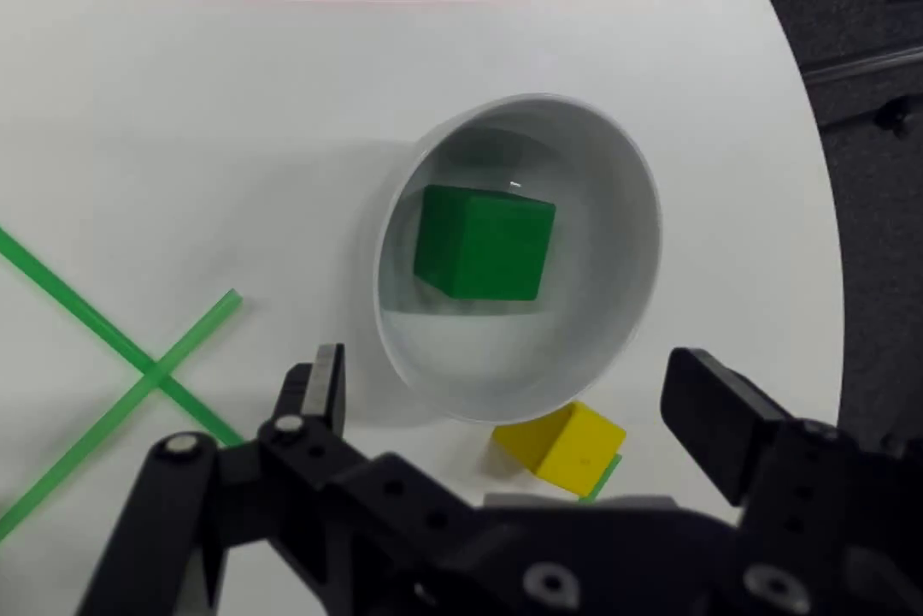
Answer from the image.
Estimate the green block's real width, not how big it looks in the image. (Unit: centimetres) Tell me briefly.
Width-wise, the green block comes in at 6.9cm.

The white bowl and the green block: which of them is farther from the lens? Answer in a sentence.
Between the white bowl and the green block, the object deeper in the scene is the white bowl.

